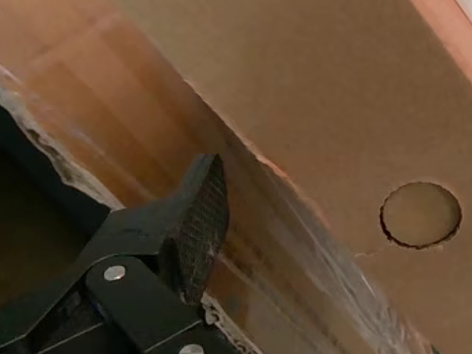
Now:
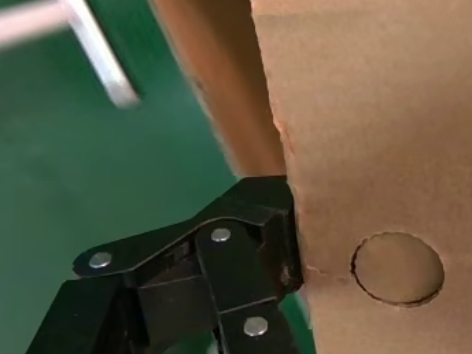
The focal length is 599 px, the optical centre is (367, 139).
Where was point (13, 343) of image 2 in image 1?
out of view
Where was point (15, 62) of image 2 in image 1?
out of view
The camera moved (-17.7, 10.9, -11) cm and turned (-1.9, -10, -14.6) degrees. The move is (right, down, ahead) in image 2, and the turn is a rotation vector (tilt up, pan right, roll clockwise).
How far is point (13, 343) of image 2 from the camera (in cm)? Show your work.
Same point in image 1: out of view, so can't triangulate
Depth by eye ≈ 207.7 cm
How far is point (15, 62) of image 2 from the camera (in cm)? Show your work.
Same point in image 1: out of view, so can't triangulate
Depth by eye ≈ 148.1 cm
